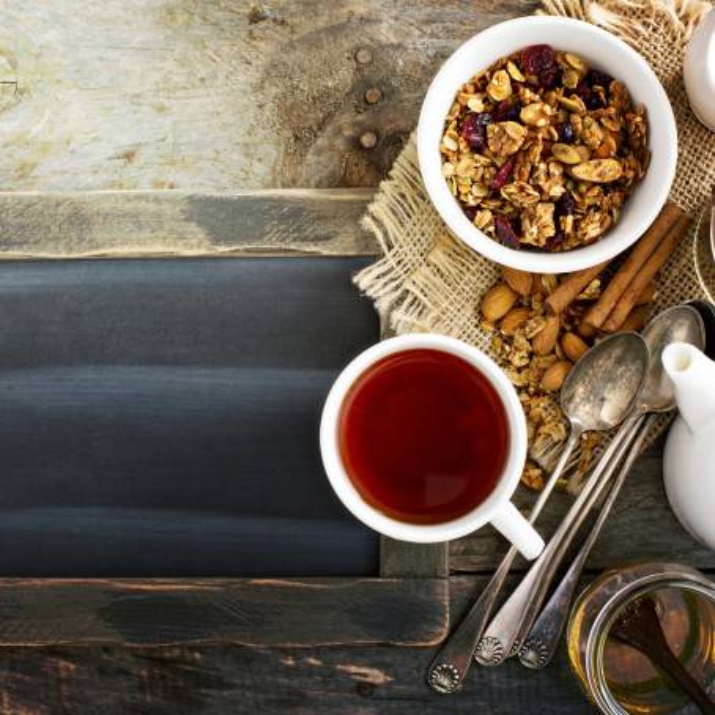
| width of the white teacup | 91 millimeters |
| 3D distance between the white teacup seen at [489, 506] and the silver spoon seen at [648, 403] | 106 millimeters |
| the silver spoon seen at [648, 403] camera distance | 645 millimeters |
